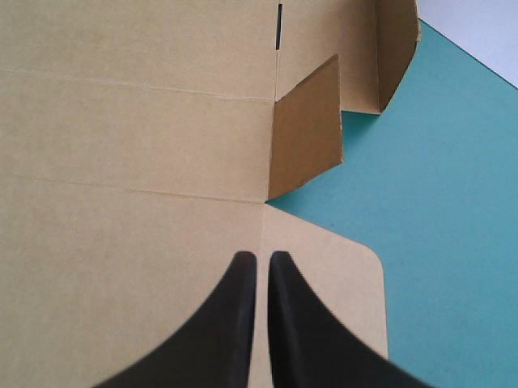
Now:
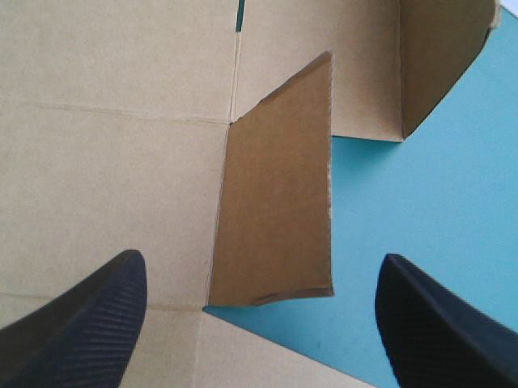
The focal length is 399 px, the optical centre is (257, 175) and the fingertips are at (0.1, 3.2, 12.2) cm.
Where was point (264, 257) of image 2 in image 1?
[304, 161]
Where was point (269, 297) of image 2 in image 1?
[307, 179]
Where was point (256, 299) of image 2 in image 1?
[299, 183]
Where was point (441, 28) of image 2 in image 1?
[397, 44]
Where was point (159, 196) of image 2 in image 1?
[235, 142]
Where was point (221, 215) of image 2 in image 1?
[273, 152]
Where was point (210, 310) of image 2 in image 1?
[269, 203]
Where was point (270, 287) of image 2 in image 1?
[308, 173]
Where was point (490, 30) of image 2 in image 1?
[416, 42]
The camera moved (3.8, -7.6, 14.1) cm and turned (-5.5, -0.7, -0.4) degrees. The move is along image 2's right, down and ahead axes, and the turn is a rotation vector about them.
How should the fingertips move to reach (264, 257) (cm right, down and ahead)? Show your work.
Match in image 1: (304, 161)
Lens distortion: small
Corrected for the turn = (304, 161) rotated by (5.5, 0.7, 0.4) degrees = (310, 123)
Disparity in y = 123 − 257 = -134 px
Pixels from centre = 123 − 175 = -52 px
Depth = (focal length × move down − pixels from centre × move ahead) ÷ disparity = (399 × (-7.6) − (-52) × 14.1) ÷ (-134) = (-3032.4 − (-733.2)) ÷ (-134) = -2299.2 ÷ (-134) = 17.2 cm
Right of the camera = (x − centre x) × depth ÷ focal length = (264 − 257) × 17.2 ÷ 399 = 0.3 cm
Down from the camera = (y − centre y) × depth ÷ focal length = (257 − 175) × 17.2 ÷ 399 = 3.5 cm
From the fingertips = (right, down, depth) − fingertips = (0.3, 3.5, 17.2) − (0.1, 3.2, 12.2) = (0.2, 0.3, 5.0) cm
Is that point where the fingertips would close? no
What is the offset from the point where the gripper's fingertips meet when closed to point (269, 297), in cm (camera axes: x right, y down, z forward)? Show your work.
Match in image 1: (307, 179)
Lens distortion: small
Corrected for the turn = (307, 179) rotated by (5.5, 0.7, 0.4) degrees = (312, 141)
Disparity in y = 141 − 297 = -156 px
Pixels from centre = 141 − 175 = -34 px
Depth = (focal length × move down − pixels from centre × move ahead) ÷ disparity = (399 × (-7.6) − (-34) × 14.1) ÷ (-156) = (-3032.4 − (-479.4)) ÷ (-156) = -2553 ÷ (-156) = 16.4 cm
Right of the camera = (x − centre x) × depth ÷ focal length = (269 − 257) × 16.4 ÷ 399 = 0.5 cm
Down from the camera = (y − centre y) × depth ÷ focal length = (297 − 175) × 16.4 ÷ 399 = 5.0 cm
From the fingertips = (right, down, depth) − fingertips = (0.5, 5.0, 16.4) − (0.1, 3.2, 12.2) = (0.4, 1.8, 4.2) cm
Is that point where the fingertips would close? no
